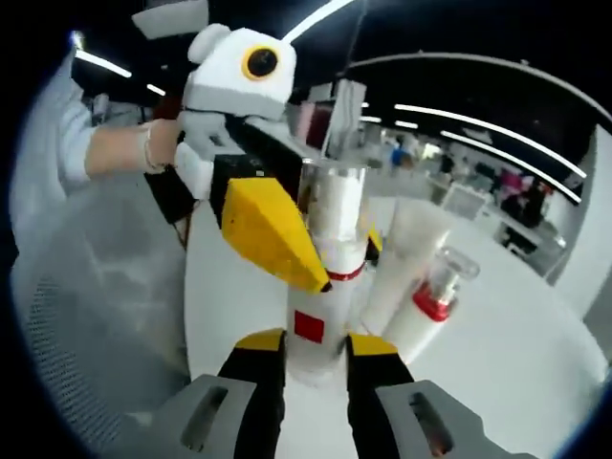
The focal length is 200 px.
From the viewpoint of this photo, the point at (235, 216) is 7 cm away.
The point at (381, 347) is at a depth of 9 cm.
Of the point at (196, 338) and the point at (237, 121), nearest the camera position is the point at (237, 121).
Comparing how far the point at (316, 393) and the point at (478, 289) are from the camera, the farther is the point at (478, 289).
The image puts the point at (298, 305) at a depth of 9 cm.
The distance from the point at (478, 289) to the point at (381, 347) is 47 cm.
